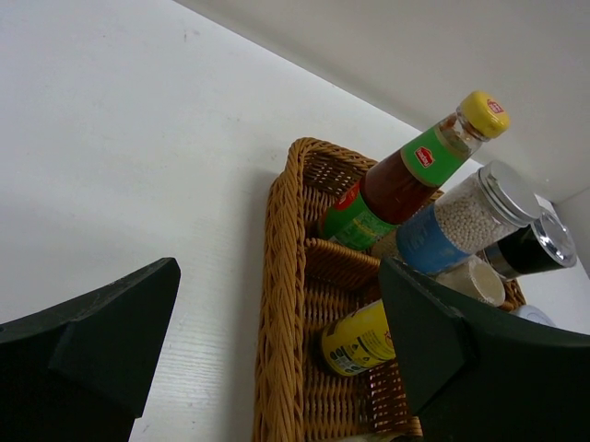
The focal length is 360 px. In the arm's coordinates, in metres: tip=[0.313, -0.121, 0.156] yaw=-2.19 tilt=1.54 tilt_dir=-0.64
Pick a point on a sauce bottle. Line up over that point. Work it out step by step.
Sauce bottle: pixel (400, 183)
Going straight down, the gripper lands at: (178, 358)
Gap right in the picture ≈ 0.109 m
Gap up in the picture ≈ 0.112 m
Picture right, in the arm's axes = (cos(yaw), sin(yaw)) = (cos(-2.19), sin(-2.19)) = (-0.580, -0.814)
Picture up, in the arm's axes = (-sin(yaw), cos(yaw)) = (0.814, -0.580)
Move = gap right × picture right + gap up × picture up = 0.109 × (-0.580, -0.814) + 0.112 × (0.814, -0.580) = (0.028, -0.154) m
Goal = tip + move = (0.313, -0.121) + (0.028, -0.154) = (0.341, -0.275) m
Distance to move = √(0.028² + (-0.154)²) = 0.157 m
Lined up already (within 0.02 m)? 0.157 ≥ 0.02, so no
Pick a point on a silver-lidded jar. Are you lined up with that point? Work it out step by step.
Silver-lidded jar: pixel (539, 248)
Going straight down, the gripper lands at: (178, 358)
Gap right in the picture ≈ 0.260 m
Gap up in the picture ≈ 0.097 m
Picture right, in the arm's axes = (cos(yaw), sin(yaw)) = (cos(-2.19), sin(-2.19)) = (-0.580, -0.814)
Picture up, in the arm's axes = (-sin(yaw), cos(yaw)) = (0.814, -0.580)
Move = gap right × picture right + gap up × picture up = 0.260 × (-0.580, -0.814) + 0.097 × (0.814, -0.580) = (-0.072, -0.268) m
Goal = tip + move = (0.313, -0.121) + (-0.072, -0.268) = (0.241, -0.389) m
Distance to move = √((-0.072)² + (-0.268)²) = 0.278 m
Lined up (within 0.02 m)? 0.278 ≥ 0.02, so no
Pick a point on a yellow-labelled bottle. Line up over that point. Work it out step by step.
Yellow-labelled bottle: pixel (355, 343)
Going straight down, the gripper lands at: (178, 358)
Gap right in the picture ≈ 0.104 m
Gap up in the picture ≈ 0.010 m
Picture right, in the arm's axes = (cos(yaw), sin(yaw)) = (cos(-2.19), sin(-2.19)) = (-0.580, -0.814)
Picture up, in the arm's axes = (-sin(yaw), cos(yaw)) = (0.814, -0.580)
Move = gap right × picture right + gap up × picture up = 0.104 × (-0.580, -0.814) + 0.010 × (0.814, -0.580) = (-0.052, -0.090) m
Goal = tip + move = (0.313, -0.121) + (-0.052, -0.090) = (0.261, -0.211) m
Distance to move = √((-0.052)² + (-0.090)²) = 0.104 m
Lined up already (within 0.02 m)? 0.104 ≥ 0.02, so no
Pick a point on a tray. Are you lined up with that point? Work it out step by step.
Tray: pixel (316, 281)
Going straight down, the gripper lands at: (178, 358)
Gap right in the picture ≈ 0.111 m
Gap up in the picture ≈ 0.087 m
Picture right, in the arm's axes = (cos(yaw), sin(yaw)) = (cos(-2.19), sin(-2.19)) = (-0.580, -0.814)
Picture up, in the arm's axes = (-sin(yaw), cos(yaw)) = (0.814, -0.580)
Move = gap right × picture right + gap up × picture up = 0.111 × (-0.580, -0.814) + 0.087 × (0.814, -0.580) = (0.006, -0.141) m
Goal = tip + move = (0.313, -0.121) + (0.006, -0.141) = (0.319, -0.262) m
Distance to move = √(0.006² + (-0.141)²) = 0.141 m
Lined up (within 0.02 m)? 0.141 ≥ 0.02, so no
